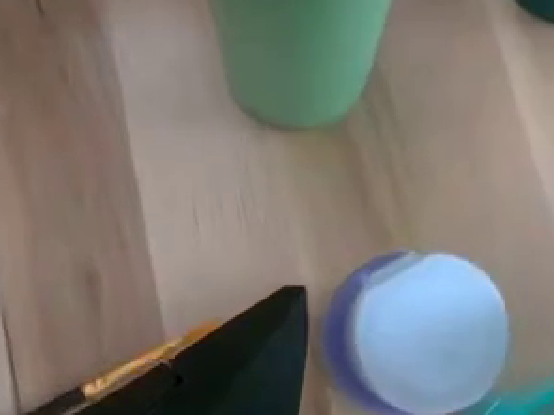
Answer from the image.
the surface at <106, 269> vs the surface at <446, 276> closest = the surface at <446, 276>
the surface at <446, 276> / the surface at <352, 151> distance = 112 mm
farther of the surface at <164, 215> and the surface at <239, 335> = the surface at <164, 215>
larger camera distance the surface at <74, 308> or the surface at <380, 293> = the surface at <74, 308>
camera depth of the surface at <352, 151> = 209 mm
